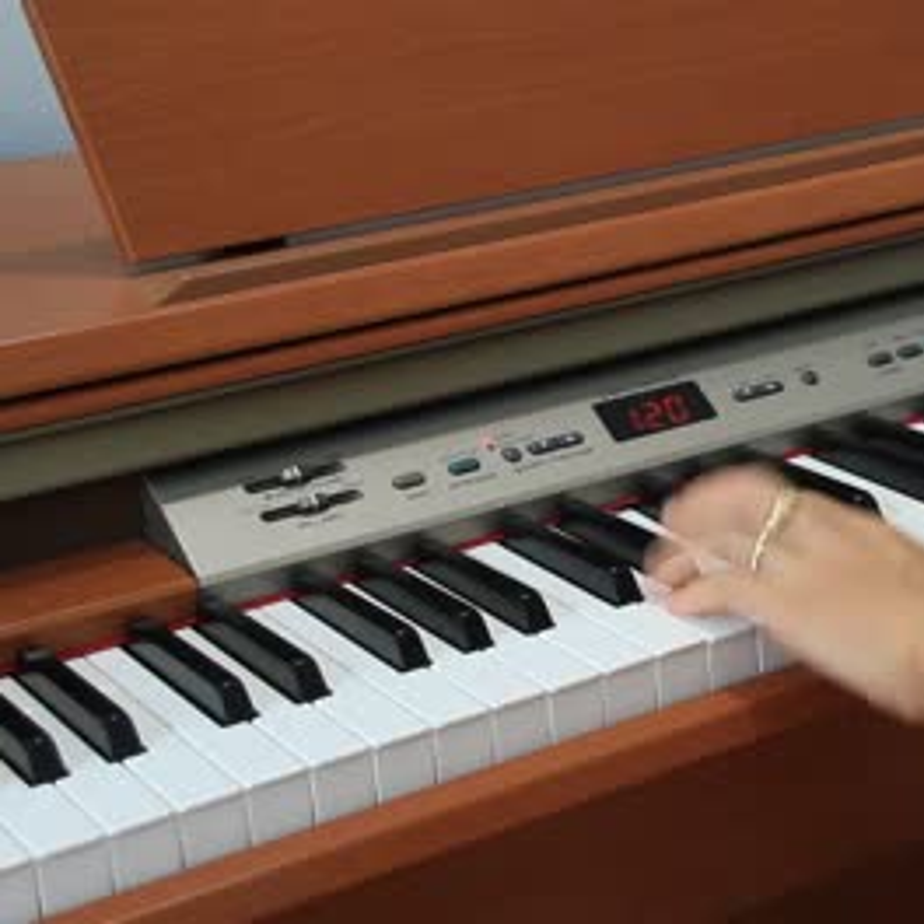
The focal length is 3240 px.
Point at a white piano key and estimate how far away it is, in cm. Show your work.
Location: (631, 628)
Edges: (498, 551), (708, 680)
Size in the image = √((708 − 498)² + (680 − 551)²) = 246 px
Physical size ≈ 9.5 cm
Depth = focal length × physical size / size in the image = 3240 × 9.5 / 246 = 125.1 cm
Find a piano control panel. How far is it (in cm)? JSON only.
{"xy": [715, 397], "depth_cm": 145.6}
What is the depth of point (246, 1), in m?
1.35
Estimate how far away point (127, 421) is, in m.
1.29
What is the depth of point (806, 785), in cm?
143.8
